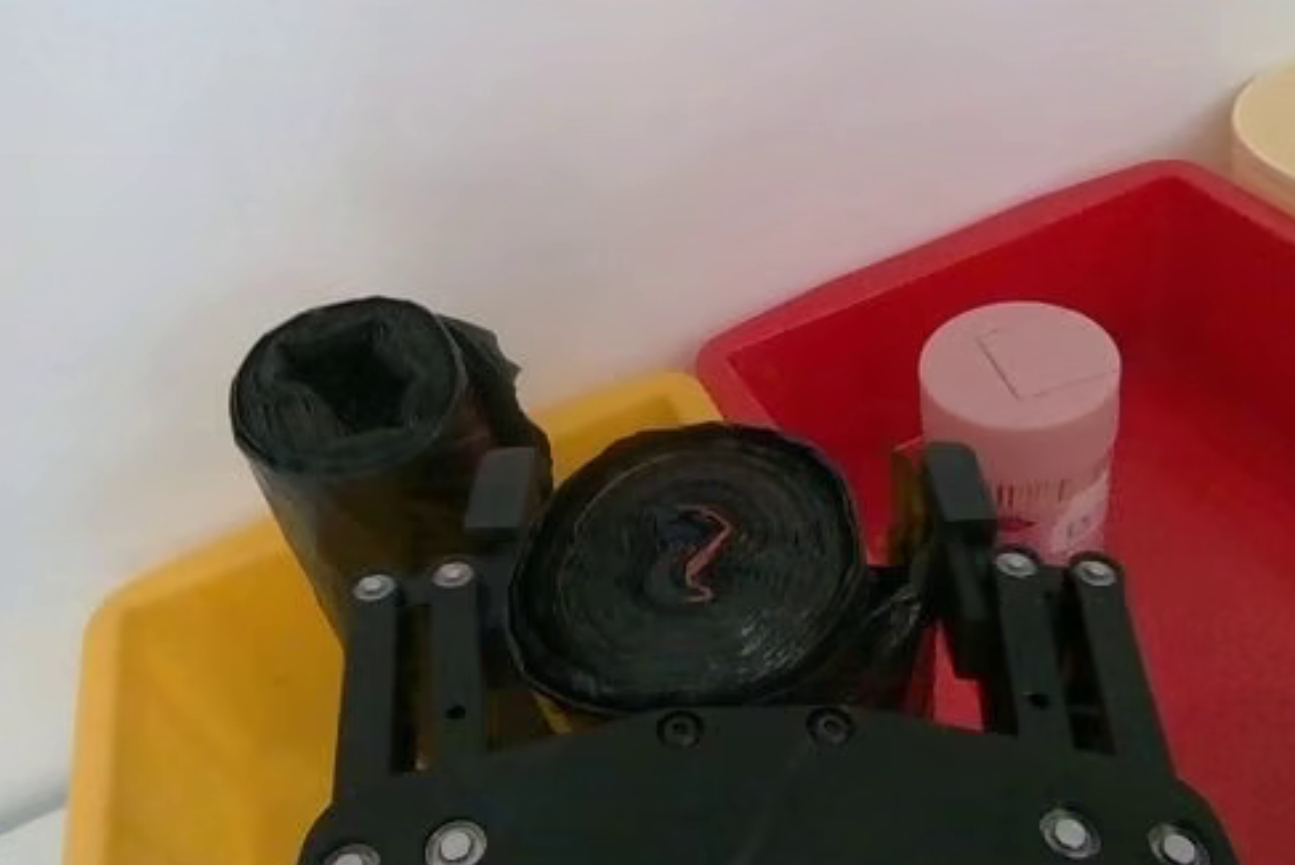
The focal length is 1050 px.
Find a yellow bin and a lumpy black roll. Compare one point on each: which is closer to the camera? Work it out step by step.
Yellow bin: pixel (142, 767), depth ≈ 26.0 cm
Lumpy black roll: pixel (684, 618), depth ≈ 15.0 cm
Depths: 15.0 < 26.0
Answer: lumpy black roll
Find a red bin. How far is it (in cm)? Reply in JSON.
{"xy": [1235, 328], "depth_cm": 34.6}
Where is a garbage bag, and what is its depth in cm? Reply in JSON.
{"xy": [368, 408], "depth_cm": 18.0}
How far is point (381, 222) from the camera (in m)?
0.258
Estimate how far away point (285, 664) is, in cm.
31.5
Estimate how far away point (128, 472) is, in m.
0.273
